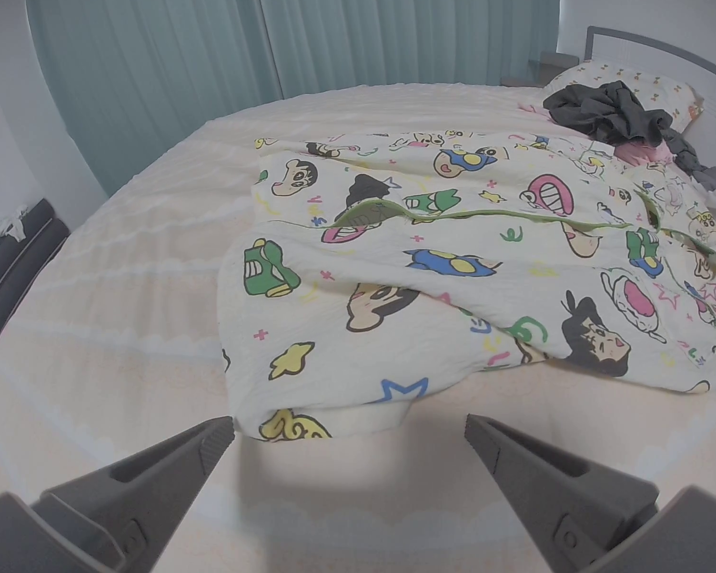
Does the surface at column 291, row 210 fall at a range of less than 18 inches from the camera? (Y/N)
Y

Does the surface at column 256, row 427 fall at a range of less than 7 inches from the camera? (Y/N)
Y

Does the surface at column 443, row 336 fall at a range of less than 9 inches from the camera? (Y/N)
Y

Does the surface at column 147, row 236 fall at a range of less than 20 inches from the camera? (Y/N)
Y

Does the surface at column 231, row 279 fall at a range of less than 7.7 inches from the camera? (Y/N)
Y

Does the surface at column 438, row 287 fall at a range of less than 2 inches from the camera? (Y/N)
N

